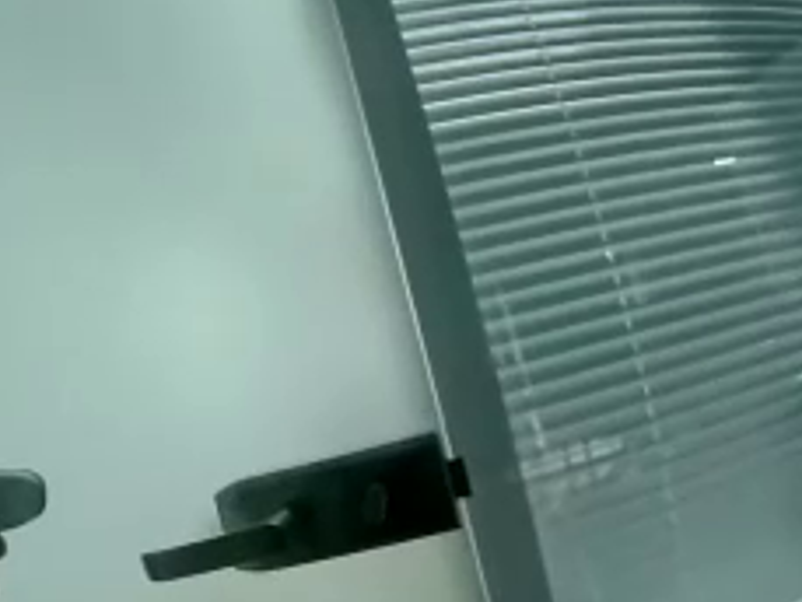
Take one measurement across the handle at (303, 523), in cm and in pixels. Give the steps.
Actual size ≈ 6.8 cm
Endpoints: (290, 470), (313, 562)
Size in the image = sqrt((313 - 290)^2 + (562 - 470)^2) = 95 px
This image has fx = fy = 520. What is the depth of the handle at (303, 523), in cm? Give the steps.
Distance from the camera = focal length * actual size / size in the image = 520 * 6.8 / 95 = 37.2 cm
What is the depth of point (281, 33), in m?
0.465
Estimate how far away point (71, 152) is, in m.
0.439
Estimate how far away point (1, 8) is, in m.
0.433
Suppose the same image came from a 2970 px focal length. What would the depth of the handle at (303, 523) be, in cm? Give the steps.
Distance from the camera = focal length * actual size / size in the image = 2970 * 6.8 / 95 = 212.6 cm
